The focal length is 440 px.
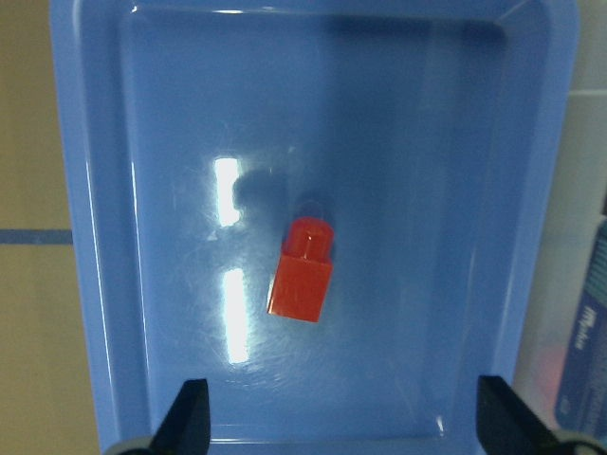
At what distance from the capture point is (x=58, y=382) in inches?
11.60

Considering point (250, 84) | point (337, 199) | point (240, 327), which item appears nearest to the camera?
point (250, 84)

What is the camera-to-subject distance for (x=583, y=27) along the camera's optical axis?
24.8 cm

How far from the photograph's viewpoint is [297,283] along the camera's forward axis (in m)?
0.253

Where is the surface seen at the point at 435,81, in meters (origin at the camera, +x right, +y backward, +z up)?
(0.075, -0.254, 0.085)

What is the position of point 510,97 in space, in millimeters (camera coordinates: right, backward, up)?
(117, -251, 76)

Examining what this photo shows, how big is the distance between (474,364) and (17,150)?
31.3 centimetres

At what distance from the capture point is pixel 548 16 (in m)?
0.219

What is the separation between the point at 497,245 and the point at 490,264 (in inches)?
0.55

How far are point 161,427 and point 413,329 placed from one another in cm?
21.3

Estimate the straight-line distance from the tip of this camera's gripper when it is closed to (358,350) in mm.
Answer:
144

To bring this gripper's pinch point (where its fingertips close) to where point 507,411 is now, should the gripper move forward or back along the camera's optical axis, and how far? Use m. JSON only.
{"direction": "back", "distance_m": 0.038}

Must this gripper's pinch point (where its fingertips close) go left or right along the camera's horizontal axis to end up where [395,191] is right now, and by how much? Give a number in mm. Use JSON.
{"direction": "right", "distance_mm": 43}

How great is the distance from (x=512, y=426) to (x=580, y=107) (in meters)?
0.218

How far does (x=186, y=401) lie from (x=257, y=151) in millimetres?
164

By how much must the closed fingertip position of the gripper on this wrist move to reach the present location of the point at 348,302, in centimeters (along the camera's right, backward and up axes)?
(1.6, -13.0, 0.9)

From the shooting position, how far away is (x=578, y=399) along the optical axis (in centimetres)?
28.1

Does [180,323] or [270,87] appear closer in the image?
[270,87]

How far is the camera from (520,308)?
26.7 centimetres

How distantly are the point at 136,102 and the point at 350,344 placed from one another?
0.666ft

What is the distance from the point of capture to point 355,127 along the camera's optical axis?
26.0 cm

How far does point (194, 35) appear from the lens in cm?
24.2

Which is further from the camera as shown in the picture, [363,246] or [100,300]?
[363,246]

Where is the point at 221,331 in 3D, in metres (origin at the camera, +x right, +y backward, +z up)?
(-0.056, -0.292, -0.068)

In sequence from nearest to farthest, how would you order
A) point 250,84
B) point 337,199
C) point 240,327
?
point 250,84 → point 337,199 → point 240,327

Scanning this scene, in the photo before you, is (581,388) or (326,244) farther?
(581,388)

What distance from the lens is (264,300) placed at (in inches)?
11.34
